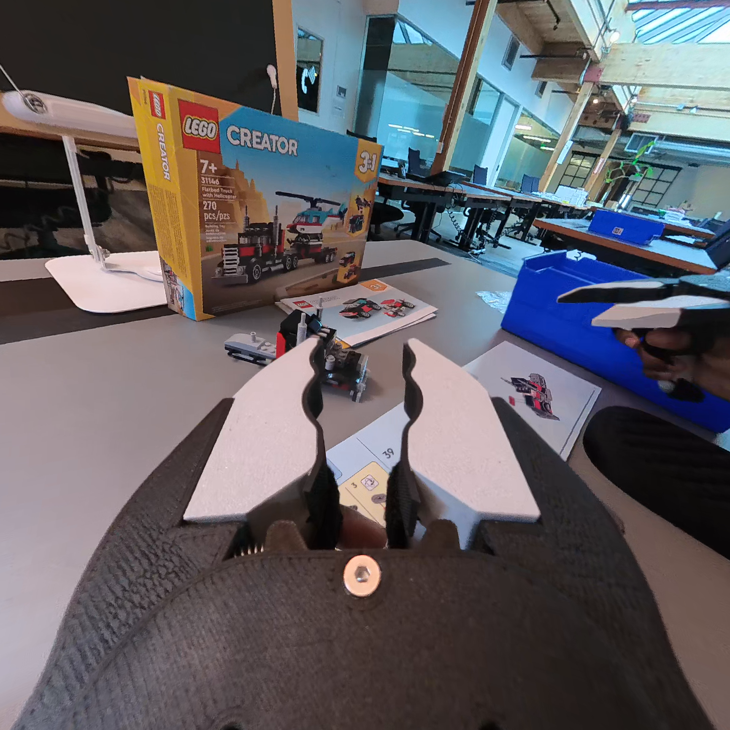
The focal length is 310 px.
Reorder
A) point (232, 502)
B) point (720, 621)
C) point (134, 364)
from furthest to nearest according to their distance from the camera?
point (134, 364) > point (720, 621) > point (232, 502)

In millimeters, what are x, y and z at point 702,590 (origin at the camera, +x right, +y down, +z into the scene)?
(206, 138, 187)

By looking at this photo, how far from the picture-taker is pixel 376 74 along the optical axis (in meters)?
4.469

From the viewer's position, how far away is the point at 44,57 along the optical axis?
0.767ft

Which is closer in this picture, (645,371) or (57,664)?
(57,664)

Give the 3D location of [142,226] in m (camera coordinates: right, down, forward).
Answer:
(-1.884, -1.172, 2.596)

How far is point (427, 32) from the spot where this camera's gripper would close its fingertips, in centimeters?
637.9

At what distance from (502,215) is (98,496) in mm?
5508

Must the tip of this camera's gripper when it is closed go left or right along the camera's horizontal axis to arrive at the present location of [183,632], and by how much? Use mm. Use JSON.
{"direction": "left", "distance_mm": 25}

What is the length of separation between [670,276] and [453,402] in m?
1.983

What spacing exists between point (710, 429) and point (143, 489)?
50.6 centimetres

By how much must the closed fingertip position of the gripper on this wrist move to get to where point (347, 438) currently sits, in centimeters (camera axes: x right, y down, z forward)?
(-1.2, 6.5, 8.8)

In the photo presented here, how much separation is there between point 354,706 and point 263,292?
37.5cm

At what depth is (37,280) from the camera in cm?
33.0

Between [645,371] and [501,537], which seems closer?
[501,537]

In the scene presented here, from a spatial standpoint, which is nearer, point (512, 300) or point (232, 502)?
point (232, 502)

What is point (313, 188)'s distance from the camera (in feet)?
1.137

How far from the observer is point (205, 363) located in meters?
0.273

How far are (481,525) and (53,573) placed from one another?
0.189m

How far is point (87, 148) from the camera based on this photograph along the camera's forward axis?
128.2 centimetres

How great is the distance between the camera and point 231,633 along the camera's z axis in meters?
0.043

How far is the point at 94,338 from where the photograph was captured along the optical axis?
10.68 inches

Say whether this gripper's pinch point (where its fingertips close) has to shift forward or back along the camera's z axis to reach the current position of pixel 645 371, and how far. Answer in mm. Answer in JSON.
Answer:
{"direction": "forward", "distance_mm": 163}

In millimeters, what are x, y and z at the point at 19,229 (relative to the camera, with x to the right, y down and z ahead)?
(-1527, -601, 1354)

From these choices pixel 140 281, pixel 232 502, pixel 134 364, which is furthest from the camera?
pixel 140 281

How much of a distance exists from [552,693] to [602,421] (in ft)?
1.049

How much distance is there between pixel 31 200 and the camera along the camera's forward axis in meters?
1.224
